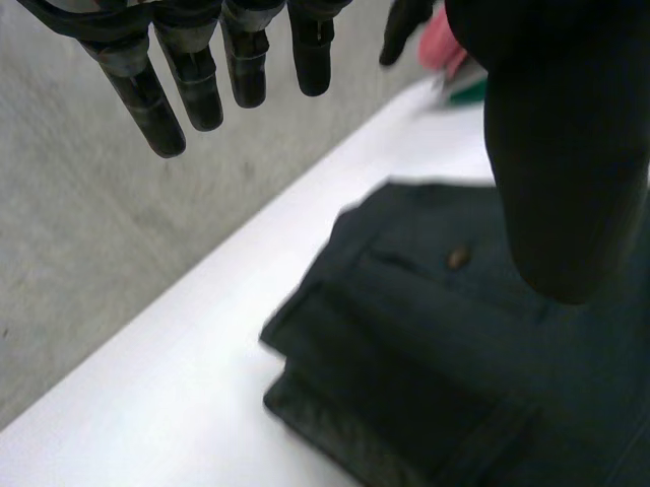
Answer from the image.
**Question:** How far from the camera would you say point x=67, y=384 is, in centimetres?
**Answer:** About 54.8 centimetres

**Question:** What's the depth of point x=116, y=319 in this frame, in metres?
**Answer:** About 0.606 metres

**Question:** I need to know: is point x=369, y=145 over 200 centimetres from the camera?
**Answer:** No

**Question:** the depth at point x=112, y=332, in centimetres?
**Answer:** About 60.4 centimetres

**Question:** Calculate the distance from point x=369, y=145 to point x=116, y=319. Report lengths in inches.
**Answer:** About 19.7 inches

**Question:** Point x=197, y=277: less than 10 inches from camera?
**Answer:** No

